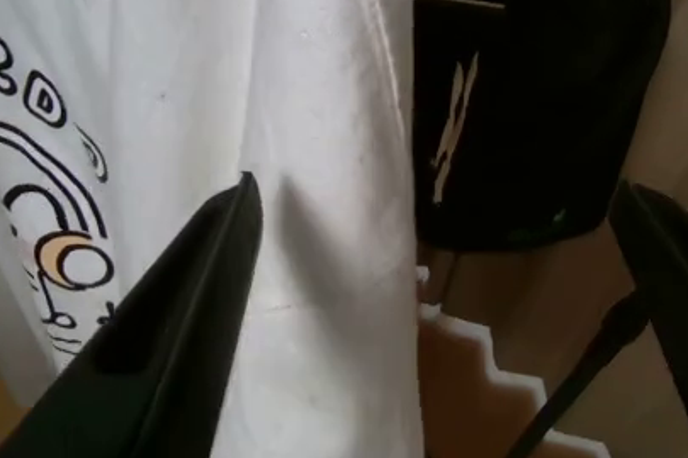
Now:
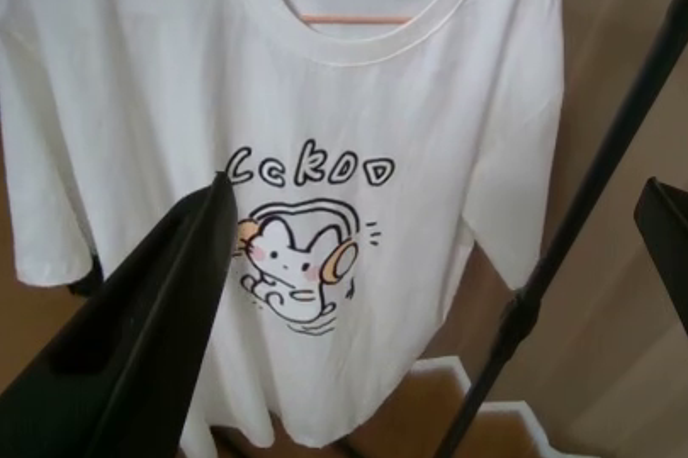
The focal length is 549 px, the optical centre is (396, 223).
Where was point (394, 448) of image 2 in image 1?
[458, 453]
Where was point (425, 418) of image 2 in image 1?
[495, 431]
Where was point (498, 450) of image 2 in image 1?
out of view
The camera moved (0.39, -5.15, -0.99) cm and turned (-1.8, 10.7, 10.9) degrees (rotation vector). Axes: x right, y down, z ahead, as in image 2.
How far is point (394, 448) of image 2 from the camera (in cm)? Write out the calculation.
Match in image 1: (458, 453)
Lens distortion: small
Corrected for the turn = (458, 453) rotated by (1.8, -10.7, -10.9) degrees = (395, 425)
Disparity in y = 425 - 448 = -23 px
Pixels from centre = 425 - 223 = 202 px
Depth = (focal length * move down - pixels from centre * move ahead) / disparity = (549 * (-5.15) - 202 * (-0.99)) / (-23) = (-2827.35 - (-199.98)) / (-23) = -2627.37 / (-23) = 114.2 cm
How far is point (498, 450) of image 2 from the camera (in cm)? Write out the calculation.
Match in image 1: out of view, so can't triangulate
Depth by eye ≈ 115.4 cm
